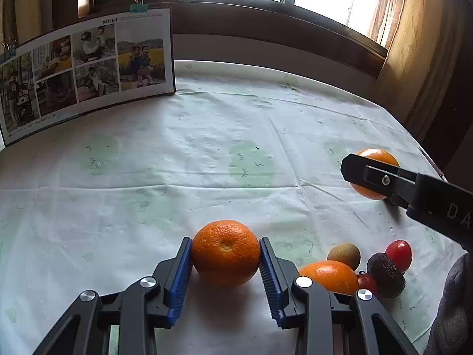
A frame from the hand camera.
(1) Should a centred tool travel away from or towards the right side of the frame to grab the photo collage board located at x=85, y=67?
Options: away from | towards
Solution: away from
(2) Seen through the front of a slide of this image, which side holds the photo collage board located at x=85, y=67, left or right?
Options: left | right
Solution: left
